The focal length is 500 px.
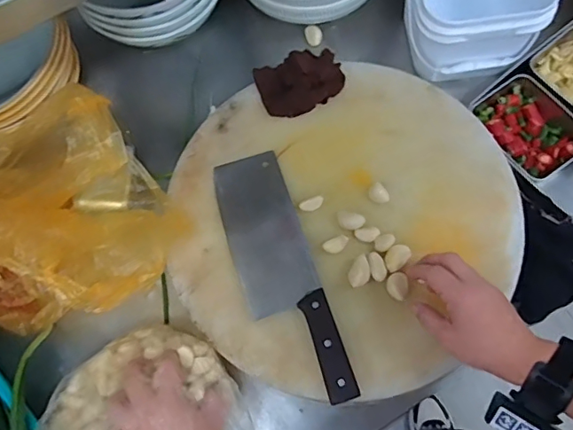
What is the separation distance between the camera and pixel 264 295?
0.567 meters

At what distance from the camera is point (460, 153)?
61.0 centimetres

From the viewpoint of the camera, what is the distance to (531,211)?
61.3cm

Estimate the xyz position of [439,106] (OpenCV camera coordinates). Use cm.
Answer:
(19.6, -13.9, 63.9)

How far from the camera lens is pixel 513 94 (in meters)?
0.696

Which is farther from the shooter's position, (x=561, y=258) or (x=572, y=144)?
(x=572, y=144)

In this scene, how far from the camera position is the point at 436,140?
2.020 feet

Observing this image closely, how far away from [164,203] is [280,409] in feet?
0.935

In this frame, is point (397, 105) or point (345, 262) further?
point (397, 105)

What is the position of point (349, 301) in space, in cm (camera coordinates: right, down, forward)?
(6.9, 9.5, 55.3)

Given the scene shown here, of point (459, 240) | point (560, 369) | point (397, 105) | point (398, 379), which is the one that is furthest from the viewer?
point (397, 105)

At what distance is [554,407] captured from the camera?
0.422 m

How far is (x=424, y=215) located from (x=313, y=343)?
0.201 meters

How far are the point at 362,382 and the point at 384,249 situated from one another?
0.149 metres

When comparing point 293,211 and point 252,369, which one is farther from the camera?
point 293,211

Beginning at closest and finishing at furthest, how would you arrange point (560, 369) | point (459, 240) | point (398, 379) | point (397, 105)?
point (560, 369)
point (398, 379)
point (459, 240)
point (397, 105)

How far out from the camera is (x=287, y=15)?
2.519 feet

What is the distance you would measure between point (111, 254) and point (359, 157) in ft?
1.064

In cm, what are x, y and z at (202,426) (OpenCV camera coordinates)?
(-8.0, 20.3, 48.1)

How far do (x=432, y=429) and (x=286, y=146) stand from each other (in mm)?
976

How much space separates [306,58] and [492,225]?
0.306m

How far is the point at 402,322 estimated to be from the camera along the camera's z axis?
1.796 ft

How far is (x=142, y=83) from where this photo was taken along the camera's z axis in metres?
0.821
